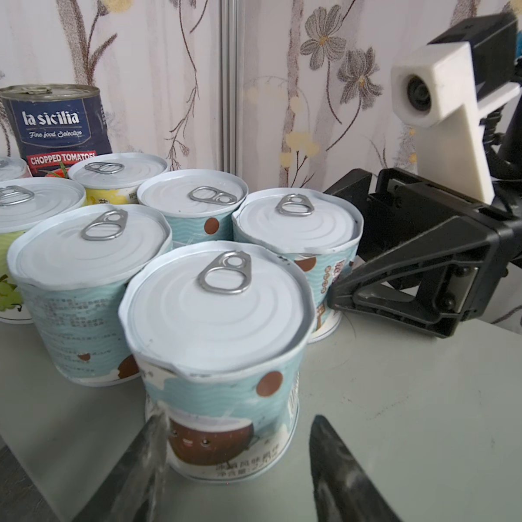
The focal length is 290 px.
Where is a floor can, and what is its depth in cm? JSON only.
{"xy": [217, 307], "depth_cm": 10.9}
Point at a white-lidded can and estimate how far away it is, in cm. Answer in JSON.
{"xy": [75, 259], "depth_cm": 13.2}
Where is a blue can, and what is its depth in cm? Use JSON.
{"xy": [55, 113], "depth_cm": 22.0}
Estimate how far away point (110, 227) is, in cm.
15.7
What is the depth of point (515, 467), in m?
0.121
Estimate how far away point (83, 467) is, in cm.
12.0
